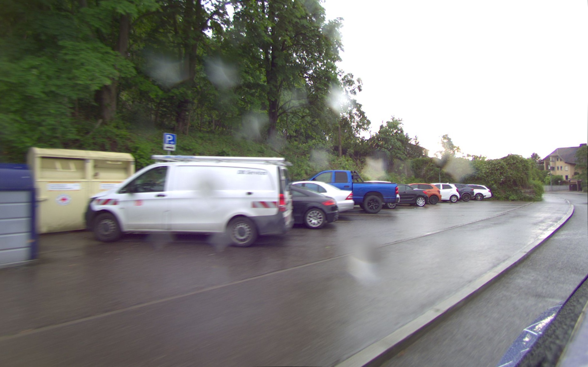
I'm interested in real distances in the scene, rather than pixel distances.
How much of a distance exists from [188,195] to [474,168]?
33.3 m

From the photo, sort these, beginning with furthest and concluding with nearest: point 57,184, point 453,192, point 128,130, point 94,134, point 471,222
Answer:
1. point 453,192
2. point 128,130
3. point 94,134
4. point 471,222
5. point 57,184

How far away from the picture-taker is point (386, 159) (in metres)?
38.1

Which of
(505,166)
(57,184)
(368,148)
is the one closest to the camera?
(57,184)

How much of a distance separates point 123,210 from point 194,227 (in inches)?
67.0

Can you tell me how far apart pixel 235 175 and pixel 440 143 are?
3211 cm

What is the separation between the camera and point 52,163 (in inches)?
318

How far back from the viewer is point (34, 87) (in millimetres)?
8875

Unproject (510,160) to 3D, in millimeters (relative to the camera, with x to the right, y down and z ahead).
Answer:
(21943, -1883, 30197)

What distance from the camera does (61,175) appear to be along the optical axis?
8222 millimetres

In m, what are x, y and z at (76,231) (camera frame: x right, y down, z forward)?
(-5.84, 1.34, 8.30)

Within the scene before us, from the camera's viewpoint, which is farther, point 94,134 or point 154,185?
point 94,134

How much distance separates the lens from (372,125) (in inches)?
1578

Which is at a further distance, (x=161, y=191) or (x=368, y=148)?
(x=368, y=148)

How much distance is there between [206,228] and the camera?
22.2 ft

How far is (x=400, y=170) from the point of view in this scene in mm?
38035

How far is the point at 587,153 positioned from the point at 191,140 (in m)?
81.7

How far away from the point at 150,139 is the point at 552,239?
17.3 meters

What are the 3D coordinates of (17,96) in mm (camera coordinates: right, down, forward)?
(-7765, -2298, 8661)

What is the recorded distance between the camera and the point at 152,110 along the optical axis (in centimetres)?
1813

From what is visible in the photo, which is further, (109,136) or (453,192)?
(453,192)

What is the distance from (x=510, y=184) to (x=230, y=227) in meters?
33.0

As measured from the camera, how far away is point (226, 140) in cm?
2149
